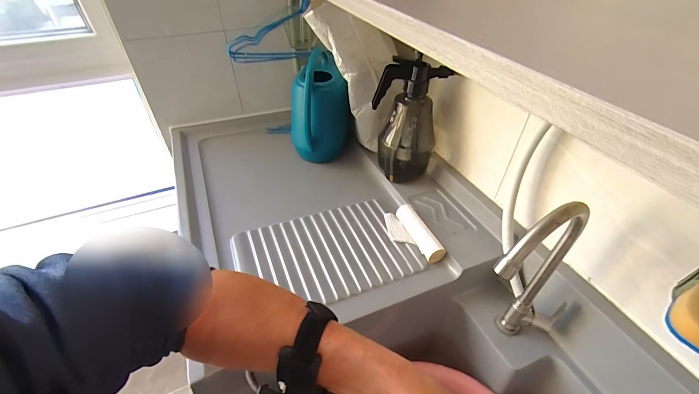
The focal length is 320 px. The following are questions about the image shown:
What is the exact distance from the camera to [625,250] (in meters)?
0.46

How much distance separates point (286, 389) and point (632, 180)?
49.5cm

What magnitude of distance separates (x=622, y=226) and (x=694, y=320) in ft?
0.55

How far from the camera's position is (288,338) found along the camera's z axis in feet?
0.90

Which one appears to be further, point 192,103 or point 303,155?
point 192,103

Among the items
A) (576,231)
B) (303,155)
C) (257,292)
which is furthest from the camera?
(303,155)

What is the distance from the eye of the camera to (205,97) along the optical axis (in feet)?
3.70

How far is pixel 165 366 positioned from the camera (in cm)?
126.1

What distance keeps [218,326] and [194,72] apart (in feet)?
3.26

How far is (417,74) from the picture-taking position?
630 mm

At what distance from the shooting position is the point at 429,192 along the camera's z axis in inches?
29.51

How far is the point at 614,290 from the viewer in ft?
1.58

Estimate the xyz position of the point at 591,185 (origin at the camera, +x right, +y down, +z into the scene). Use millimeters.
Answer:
(358, -18, 478)

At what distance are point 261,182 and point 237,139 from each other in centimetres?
20.4

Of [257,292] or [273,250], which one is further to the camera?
[273,250]

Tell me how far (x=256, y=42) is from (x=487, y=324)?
883 mm

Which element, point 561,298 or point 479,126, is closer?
point 561,298

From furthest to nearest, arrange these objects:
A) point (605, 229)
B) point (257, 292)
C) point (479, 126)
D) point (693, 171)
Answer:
point (479, 126), point (605, 229), point (257, 292), point (693, 171)

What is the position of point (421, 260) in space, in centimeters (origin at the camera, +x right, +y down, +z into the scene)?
(13.8, 12.0, 61.5)

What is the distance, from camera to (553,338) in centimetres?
53.5

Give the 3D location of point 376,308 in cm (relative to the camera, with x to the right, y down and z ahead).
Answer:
(4.5, 18.7, 54.3)

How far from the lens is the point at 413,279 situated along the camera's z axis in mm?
584

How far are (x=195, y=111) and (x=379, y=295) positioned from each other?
1030 mm
